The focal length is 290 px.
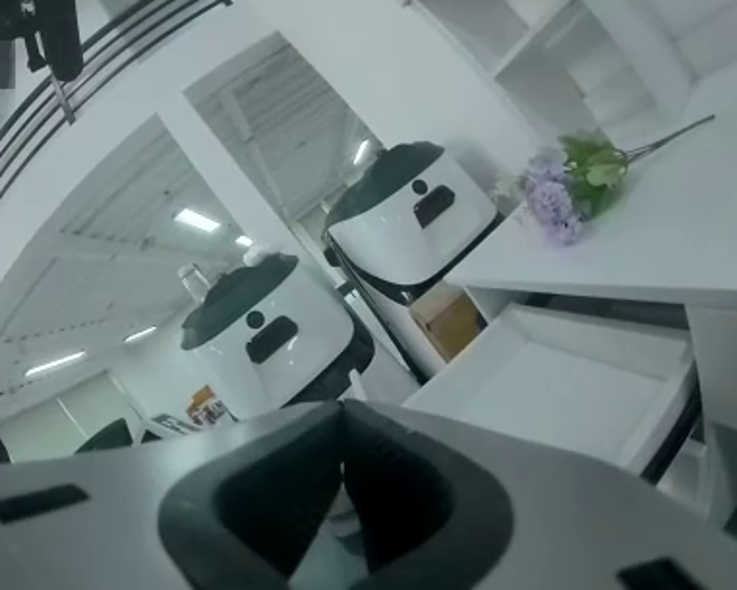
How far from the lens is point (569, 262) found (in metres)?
0.278

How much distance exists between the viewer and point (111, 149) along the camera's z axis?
1.331 meters

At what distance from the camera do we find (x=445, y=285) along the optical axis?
73.0 cm

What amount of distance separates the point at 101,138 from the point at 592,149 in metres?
2.402

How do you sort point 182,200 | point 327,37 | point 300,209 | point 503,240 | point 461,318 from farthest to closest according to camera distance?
point 300,209 > point 182,200 > point 327,37 > point 461,318 > point 503,240

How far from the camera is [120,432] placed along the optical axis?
105.9 centimetres

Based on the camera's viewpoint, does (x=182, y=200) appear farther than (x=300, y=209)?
No

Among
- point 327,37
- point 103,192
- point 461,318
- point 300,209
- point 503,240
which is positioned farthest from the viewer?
point 300,209

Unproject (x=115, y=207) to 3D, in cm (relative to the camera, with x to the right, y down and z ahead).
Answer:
(-238.1, -77.1, 210.8)

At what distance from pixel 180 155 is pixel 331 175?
9.172 ft

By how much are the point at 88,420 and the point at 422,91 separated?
7.509 meters

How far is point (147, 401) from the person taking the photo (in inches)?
185.93

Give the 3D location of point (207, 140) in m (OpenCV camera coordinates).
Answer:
(-0.959, -0.918, 1.455)

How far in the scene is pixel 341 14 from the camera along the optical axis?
3.108 feet

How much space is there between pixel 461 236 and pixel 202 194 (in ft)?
10.840

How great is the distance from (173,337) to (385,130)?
5271 millimetres

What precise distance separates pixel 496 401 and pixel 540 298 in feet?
0.741

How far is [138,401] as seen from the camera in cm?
467.3

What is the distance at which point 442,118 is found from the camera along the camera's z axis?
41.87 inches

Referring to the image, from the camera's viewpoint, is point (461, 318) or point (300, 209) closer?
point (461, 318)

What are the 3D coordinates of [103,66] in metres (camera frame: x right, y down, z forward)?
(-2.120, -1.795, 1.381)

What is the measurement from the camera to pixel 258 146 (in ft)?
9.687

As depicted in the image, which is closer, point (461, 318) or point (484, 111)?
point (461, 318)
